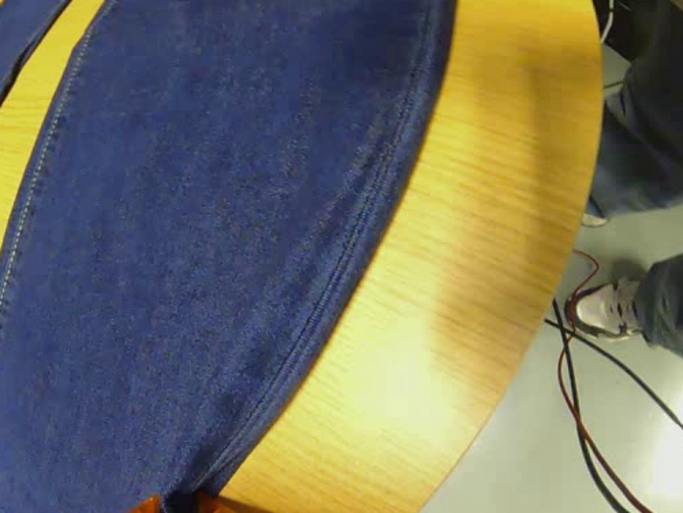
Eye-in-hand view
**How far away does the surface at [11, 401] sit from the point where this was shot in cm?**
The surface at [11, 401] sits about 15.3 cm away.

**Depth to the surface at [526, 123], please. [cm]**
11.1 cm or so.

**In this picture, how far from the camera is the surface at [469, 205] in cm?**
Around 11.3 cm.

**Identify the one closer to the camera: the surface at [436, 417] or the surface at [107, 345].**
The surface at [436, 417], it seems.

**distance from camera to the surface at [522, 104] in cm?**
Close to 11.2 cm.

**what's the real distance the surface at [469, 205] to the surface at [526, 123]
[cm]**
They're about 3.4 cm apart.

